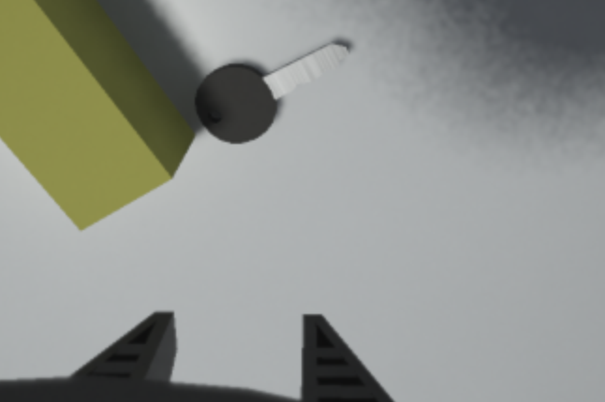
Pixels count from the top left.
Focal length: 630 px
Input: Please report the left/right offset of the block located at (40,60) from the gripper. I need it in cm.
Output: left: 5.3
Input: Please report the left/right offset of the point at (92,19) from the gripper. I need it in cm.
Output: left: 4.6
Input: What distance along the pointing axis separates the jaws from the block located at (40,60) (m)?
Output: 0.069
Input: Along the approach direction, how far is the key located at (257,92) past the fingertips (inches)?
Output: 3.6
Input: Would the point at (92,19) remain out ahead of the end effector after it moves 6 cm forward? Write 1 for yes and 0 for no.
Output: 1
